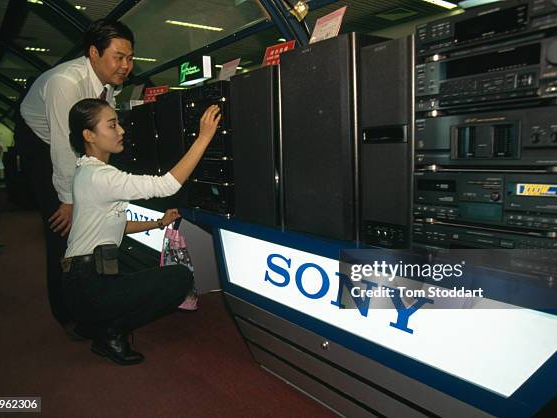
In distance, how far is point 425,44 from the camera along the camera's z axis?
834 mm

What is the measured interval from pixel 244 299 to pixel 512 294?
96cm

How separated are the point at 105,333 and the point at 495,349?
137cm

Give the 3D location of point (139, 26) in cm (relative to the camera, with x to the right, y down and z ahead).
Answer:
(-199, -262, 605)

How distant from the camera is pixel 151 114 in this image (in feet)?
6.41

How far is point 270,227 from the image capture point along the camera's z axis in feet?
4.28

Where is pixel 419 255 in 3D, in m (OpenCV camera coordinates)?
(0.31, 0.10, 0.91)

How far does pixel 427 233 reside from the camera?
878 millimetres

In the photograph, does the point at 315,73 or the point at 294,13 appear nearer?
the point at 315,73

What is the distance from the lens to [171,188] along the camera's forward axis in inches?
54.4

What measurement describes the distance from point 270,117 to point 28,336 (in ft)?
5.22

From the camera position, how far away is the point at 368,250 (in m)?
1.02

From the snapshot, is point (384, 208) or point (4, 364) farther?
point (4, 364)

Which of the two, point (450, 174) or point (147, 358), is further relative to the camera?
point (147, 358)

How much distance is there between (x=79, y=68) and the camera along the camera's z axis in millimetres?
1667

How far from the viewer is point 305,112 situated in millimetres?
1099

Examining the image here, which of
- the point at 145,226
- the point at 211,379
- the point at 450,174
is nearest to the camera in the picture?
the point at 450,174

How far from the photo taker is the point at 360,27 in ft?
26.4

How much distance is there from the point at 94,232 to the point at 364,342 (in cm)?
101

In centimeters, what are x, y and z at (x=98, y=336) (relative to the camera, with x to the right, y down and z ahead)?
(-71, 50, 166)

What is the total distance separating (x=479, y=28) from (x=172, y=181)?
3.19ft

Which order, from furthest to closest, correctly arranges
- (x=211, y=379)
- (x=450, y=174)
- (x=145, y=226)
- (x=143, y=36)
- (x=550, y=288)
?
(x=143, y=36) > (x=145, y=226) > (x=211, y=379) > (x=450, y=174) > (x=550, y=288)

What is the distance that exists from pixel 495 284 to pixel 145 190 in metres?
1.07
